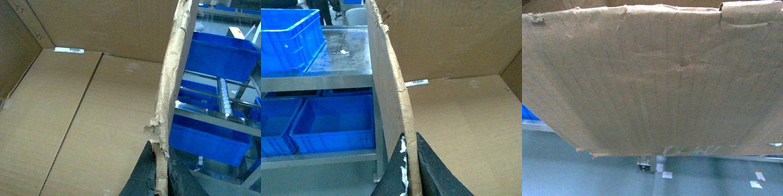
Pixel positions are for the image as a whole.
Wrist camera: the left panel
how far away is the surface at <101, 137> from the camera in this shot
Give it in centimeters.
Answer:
It's 28.4cm away.
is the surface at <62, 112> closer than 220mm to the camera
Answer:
No
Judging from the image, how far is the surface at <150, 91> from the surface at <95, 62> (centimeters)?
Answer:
12.3cm or so.
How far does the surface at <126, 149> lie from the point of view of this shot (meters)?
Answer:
Roughly 0.269m.
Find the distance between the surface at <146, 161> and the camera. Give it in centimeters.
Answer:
7.7cm from the camera.
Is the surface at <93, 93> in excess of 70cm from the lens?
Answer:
No
